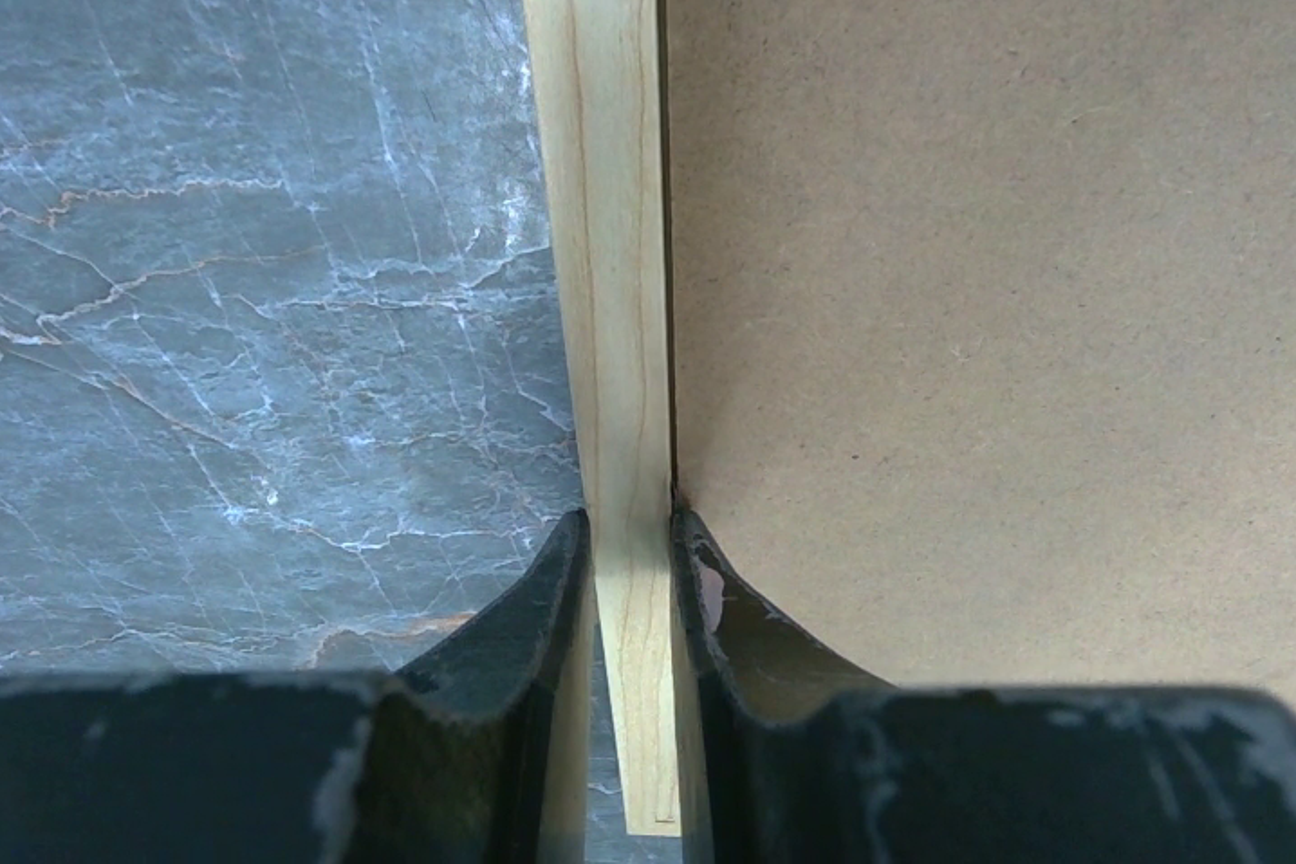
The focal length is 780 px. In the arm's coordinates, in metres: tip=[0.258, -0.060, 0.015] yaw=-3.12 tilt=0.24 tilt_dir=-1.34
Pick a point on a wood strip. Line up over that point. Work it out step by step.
Wood strip: at (618, 377)
Going straight down, the gripper lands at: (634, 528)
Error right in the picture: about -0.002 m
Error up in the picture: about 0.032 m
Picture right, in the arm's axes = (cos(yaw), sin(yaw)) = (cos(-3.12), sin(-3.12)) = (-1.000, -0.022)
Picture up, in the arm's axes = (-sin(yaw), cos(yaw)) = (0.022, -1.000)
Move = error right * picture right + error up * picture up = -0.002 * (-1.000, -0.022) + 0.032 * (0.022, -1.000) = (0.003, -0.032) m
Goal = tip + move = (0.258, -0.060) + (0.003, -0.032) = (0.261, -0.092) m
Distance to move = sqrt(0.003^2 + (-0.032)^2) = 0.032 m
Lined up to begin with (within 0.02 m)? 0.032 >= 0.02, so no
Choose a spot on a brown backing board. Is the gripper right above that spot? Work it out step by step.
Brown backing board: at (1033, 204)
Going straight down, the gripper lands at: (634, 528)
Error right in the picture: about 0.058 m
Error up in the picture: about 0.063 m
Picture right, in the arm's axes = (cos(yaw), sin(yaw)) = (cos(-3.12), sin(-3.12)) = (-1.000, -0.022)
Picture up, in the arm's axes = (-sin(yaw), cos(yaw)) = (0.022, -1.000)
Move = error right * picture right + error up * picture up = 0.058 * (-1.000, -0.022) + 0.063 * (0.022, -1.000) = (-0.057, -0.064) m
Goal = tip + move = (0.258, -0.060) + (-0.057, -0.064) = (0.201, -0.124) m
Distance to move = sqrt((-0.057)^2 + (-0.064)^2) = 0.086 m
Lined up (within 0.02 m)? 0.086 >= 0.02, so no
